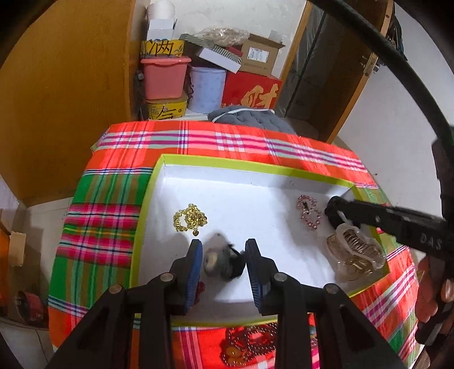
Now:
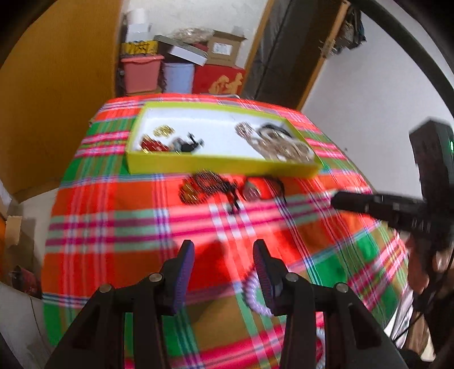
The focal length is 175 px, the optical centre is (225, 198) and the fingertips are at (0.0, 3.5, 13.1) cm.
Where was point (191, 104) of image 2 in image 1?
[233, 162]
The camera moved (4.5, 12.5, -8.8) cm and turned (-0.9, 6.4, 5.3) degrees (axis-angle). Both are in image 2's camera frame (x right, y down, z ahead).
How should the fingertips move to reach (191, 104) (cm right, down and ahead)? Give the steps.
Match in image 1: (233, 162)
Lens distortion: too large to triangulate
Depth ≈ 27.4 cm
Right of the camera ≈ -6.0 cm
Down from the camera ≈ -16.6 cm
Offset = (right, down, depth) - fingertips = (-6.0, -16.6, 27.4) - (0.0, 3.5, 13.1) = (-6.0, -20.1, 14.3) cm
Between the fingers? no
